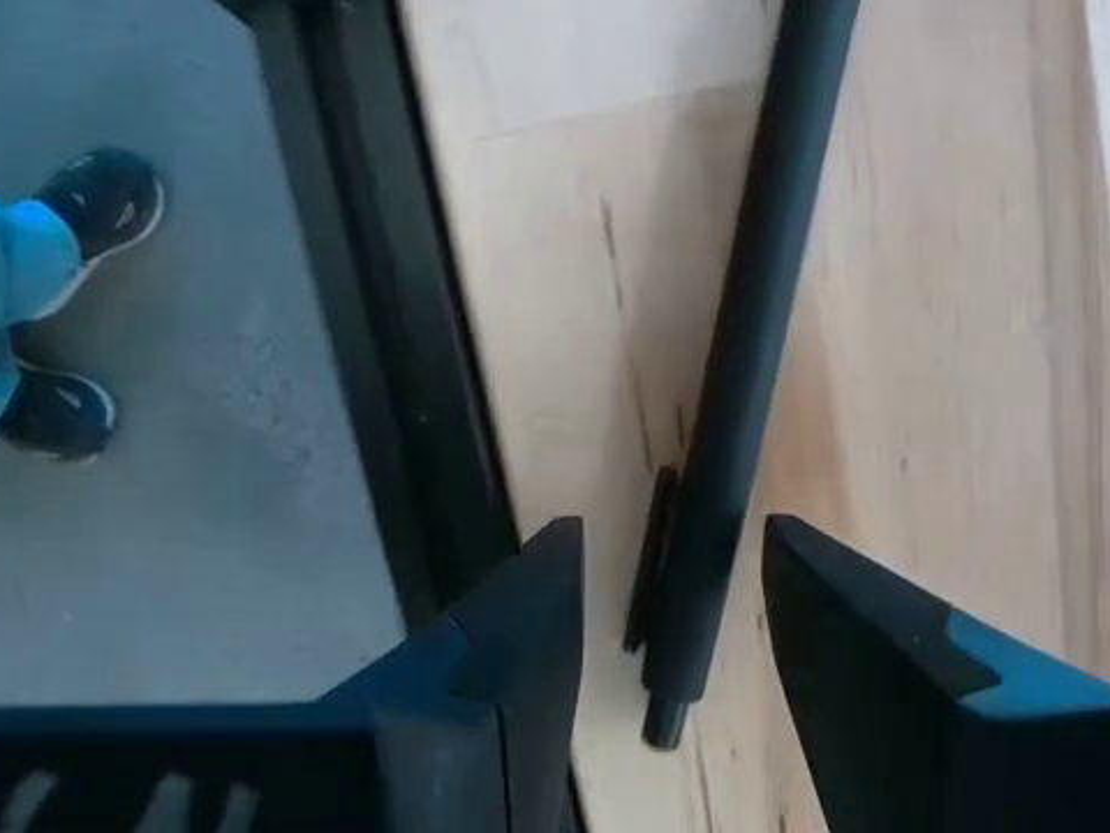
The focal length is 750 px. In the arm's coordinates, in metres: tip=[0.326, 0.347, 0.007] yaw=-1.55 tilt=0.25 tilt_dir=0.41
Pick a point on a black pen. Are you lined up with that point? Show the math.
Black pen: pixel (748, 348)
Going straight down, the gripper lands at: (682, 547)
Gap right in the image ≈ 0.009 m
Gap up in the image ≈ 0.029 m
Image right, in the arm's axes = (cos(yaw), sin(yaw)) = (cos(-1.55), sin(-1.55)) = (0.021, -1.000)
Image up, in the arm's axes = (-sin(yaw), cos(yaw)) = (1.000, 0.021)
Move = gap right × image right + gap up × image up = 0.009 × (0.021, -1.000) + 0.029 × (1.000, 0.021) = (0.029, -0.008) m
Goal = tip + move = (0.326, 0.347) + (0.029, -0.008) = (0.355, 0.339) m
Length of the move = √(0.029² + (-0.008)²) = 0.030 m
Lined up (within 0.02 m)? 0.030 ≥ 0.02, so no
